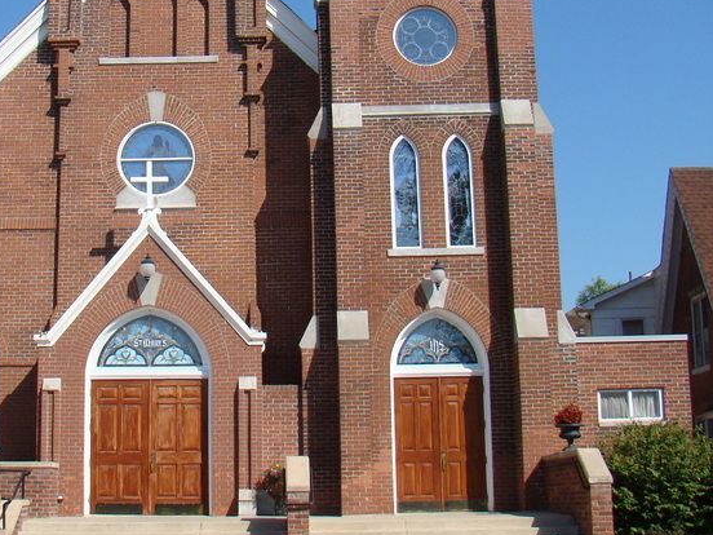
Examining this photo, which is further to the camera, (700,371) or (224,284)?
(700,371)

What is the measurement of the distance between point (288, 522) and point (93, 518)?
12.6 feet

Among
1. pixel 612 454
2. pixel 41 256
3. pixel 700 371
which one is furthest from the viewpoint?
pixel 700 371

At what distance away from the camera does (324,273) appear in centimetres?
2179

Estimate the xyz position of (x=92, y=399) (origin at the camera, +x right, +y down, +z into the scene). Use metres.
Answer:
(-4.44, 2.24, 21.66)

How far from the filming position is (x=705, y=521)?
18994 mm

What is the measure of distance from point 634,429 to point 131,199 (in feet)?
31.2

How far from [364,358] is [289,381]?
82.2 inches

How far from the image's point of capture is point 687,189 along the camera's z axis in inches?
1192

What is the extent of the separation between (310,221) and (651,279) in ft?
44.3

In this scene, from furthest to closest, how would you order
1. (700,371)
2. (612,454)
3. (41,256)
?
1. (700,371)
2. (41,256)
3. (612,454)

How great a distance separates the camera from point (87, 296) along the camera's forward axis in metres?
21.5

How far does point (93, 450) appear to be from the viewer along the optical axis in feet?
70.7

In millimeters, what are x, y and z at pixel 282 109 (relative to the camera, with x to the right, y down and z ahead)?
(-1364, -2916, 23755)

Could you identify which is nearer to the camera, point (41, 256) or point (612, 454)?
point (612, 454)

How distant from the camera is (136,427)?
71.0ft

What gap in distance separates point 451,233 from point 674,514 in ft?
19.5

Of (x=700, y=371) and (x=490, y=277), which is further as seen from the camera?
(x=700, y=371)

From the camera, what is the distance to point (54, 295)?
75.0 feet

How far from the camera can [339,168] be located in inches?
858

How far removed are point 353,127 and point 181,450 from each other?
6.14 metres

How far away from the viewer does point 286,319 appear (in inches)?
902

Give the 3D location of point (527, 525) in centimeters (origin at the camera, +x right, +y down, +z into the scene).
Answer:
(245, 371, 1936)
